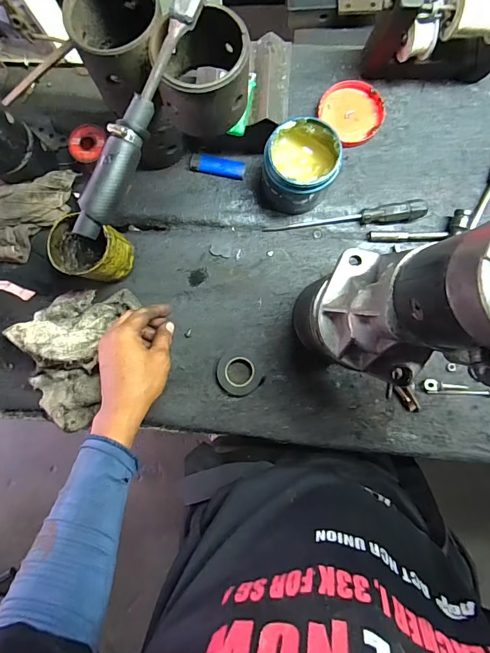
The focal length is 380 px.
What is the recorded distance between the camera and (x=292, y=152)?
470 millimetres

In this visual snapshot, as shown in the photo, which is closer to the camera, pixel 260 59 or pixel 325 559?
pixel 325 559

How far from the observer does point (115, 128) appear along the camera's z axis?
0.957 feet

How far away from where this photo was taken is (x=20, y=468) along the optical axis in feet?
4.724

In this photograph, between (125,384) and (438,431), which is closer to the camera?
(125,384)

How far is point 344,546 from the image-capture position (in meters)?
0.297

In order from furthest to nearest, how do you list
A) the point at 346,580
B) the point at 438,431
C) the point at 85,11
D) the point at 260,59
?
the point at 438,431 → the point at 260,59 → the point at 85,11 → the point at 346,580

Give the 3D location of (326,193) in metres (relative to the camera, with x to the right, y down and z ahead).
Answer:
(0.115, -0.192, 0.540)

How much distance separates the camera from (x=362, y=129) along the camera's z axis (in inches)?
21.22

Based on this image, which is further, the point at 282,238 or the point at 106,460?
the point at 282,238

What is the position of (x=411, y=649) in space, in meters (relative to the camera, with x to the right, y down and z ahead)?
(0.090, 0.175, 0.239)

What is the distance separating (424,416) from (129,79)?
1.745ft

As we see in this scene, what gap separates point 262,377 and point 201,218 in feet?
0.790

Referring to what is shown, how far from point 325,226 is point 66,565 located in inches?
18.99

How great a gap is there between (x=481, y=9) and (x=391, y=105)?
0.138 m

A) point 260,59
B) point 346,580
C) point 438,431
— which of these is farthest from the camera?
point 438,431

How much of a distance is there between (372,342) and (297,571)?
0.182 meters

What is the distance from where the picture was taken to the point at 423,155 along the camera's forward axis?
1.795ft

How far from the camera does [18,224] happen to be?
51.1 centimetres

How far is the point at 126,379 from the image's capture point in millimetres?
415

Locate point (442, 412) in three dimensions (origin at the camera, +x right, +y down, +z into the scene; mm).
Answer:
(255, 108, 539)

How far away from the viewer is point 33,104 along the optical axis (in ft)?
1.757

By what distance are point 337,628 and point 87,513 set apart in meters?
0.240
